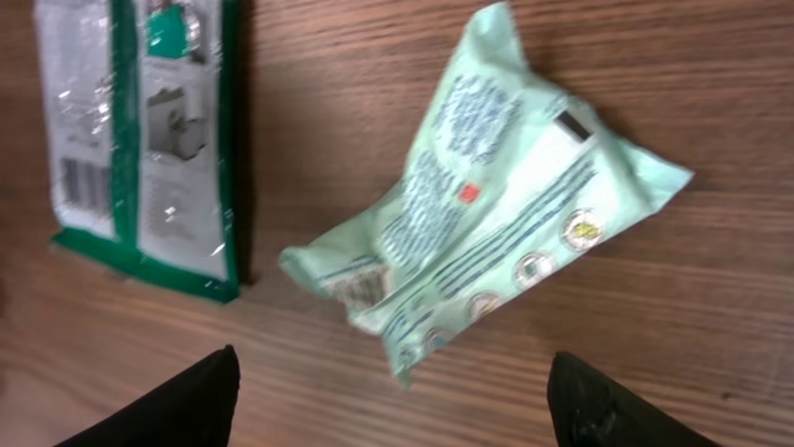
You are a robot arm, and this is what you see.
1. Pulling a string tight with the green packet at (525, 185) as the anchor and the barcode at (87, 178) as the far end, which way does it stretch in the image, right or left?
Left.
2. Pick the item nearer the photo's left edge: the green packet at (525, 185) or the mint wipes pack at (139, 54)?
The mint wipes pack.
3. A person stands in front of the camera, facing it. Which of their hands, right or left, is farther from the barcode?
Left.
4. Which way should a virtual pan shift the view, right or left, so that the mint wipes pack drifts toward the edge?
Right.
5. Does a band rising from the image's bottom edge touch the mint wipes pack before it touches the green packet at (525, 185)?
No.
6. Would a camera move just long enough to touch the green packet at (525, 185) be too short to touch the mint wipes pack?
Yes.
